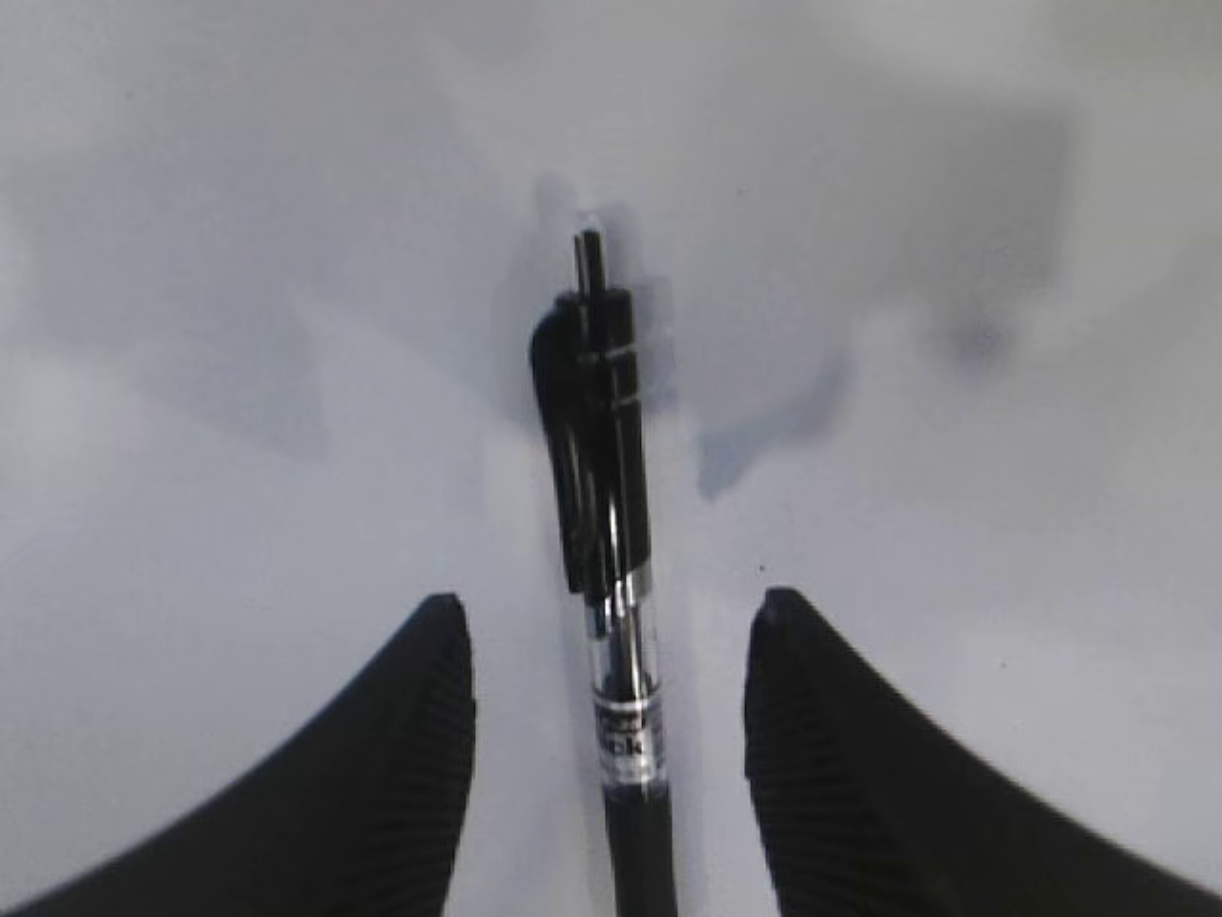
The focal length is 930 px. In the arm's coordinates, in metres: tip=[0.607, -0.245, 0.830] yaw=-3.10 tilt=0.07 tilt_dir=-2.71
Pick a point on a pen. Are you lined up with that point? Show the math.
Pen: at (608, 574)
Where the gripper would land: (591, 526)
Offset right in the image ~ 0.003 m
Offset up in the image ~ -0.008 m
Image right, in the arm's axes = (cos(yaw), sin(yaw)) = (cos(-3.10), sin(-3.10)) = (-0.999, -0.042)
Image up, in the arm's axes = (-sin(yaw), cos(yaw)) = (0.042, -0.999)
Move = offset right * image right + offset up * image up = 0.003 * (-0.999, -0.042) + (-0.008) * (0.042, -0.999) = (-0.003, 0.008) m
Target = tip + move = (0.607, -0.245) + (-0.003, 0.008) = (0.604, -0.237) m
Length of the move = sqrt((-0.003)**2 + 0.008**2) = 0.009 m
Lined up (within 0.02 m)? 0.009 < 0.02, so yes
